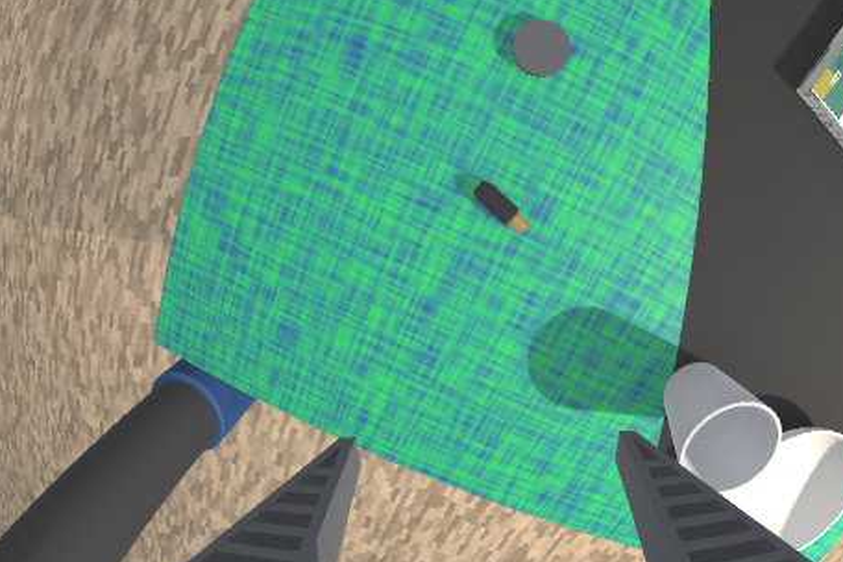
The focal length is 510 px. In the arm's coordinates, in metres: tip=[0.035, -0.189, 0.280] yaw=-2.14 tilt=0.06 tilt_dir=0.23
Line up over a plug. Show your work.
Plug: at (500, 206)
Going straight down, the gripper lands at: (499, 225)
Gap right in the picture ≈ 0.001 m
Gap up in the picture ≈ 0.017 m
Picture right, in the arm's axes = (cos(yaw), sin(yaw)) = (cos(-2.14), sin(-2.14)) = (-0.539, -0.842)
Picture up, in the arm's axes = (-sin(yaw), cos(yaw)) = (0.842, -0.539)
Move = gap right * picture right + gap up * picture up = 0.001 * (-0.539, -0.842) + 0.017 * (0.842, -0.539) = (0.014, -0.010) m
Goal = tip + move = (0.035, -0.189) + (0.014, -0.010) = (0.049, -0.199) m
Length of the move = sqrt(0.014^2 + (-0.010)^2) = 0.017 m
Already lined up (within 0.02 m)? 0.017 < 0.02, so yes
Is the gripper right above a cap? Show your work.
Cap: at (540, 48)
Going straight down, the gripper lands at: (499, 225)
Gap right in the picture ≈ 0.032 m
Gap up in the picture ≈ 0.131 m
Picture right, in the arm's axes = (cos(yaw), sin(yaw)) = (cos(-2.14), sin(-2.14)) = (-0.539, -0.842)
Picture up, in the arm's axes = (-sin(yaw), cos(yaw)) = (0.842, -0.539)
Move = gap right * picture right + gap up * picture up = 0.032 * (-0.539, -0.842) + 0.131 * (0.842, -0.539) = (0.093, -0.098) m
Goal = tip + move = (0.035, -0.189) + (0.093, -0.098) = (0.128, -0.287) m
Length of the move = sqrt(0.093^2 + (-0.098)^2) = 0.135 m
Lined up (within 0.02 m)? 0.135 >= 0.02, so no
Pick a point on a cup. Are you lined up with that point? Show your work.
Cup: at (727, 435)
Going straight down, the gripper lands at: (499, 225)
Gap right in the picture ≈ 0.195 m
Gap up in the picture ≈ -0.171 m
Picture right, in the arm's axes = (cos(yaw), sin(yaw)) = (cos(-2.14), sin(-2.14)) = (-0.539, -0.842)
Picture up, in the arm's axes = (-sin(yaw), cos(yaw)) = (0.842, -0.539)
Move = gap right * picture right + gap up * picture up = 0.195 * (-0.539, -0.842) + (-0.171) * (0.842, -0.539) = (-0.249, -0.072) m
Goal = tip + move = (0.035, -0.189) + (-0.249, -0.072) = (-0.214, -0.261) m
Length of the move = sqrt((-0.249)^2 + (-0.072)^2) = 0.259 m
Lined up (within 0.02 m)? 0.259 >= 0.02, so no
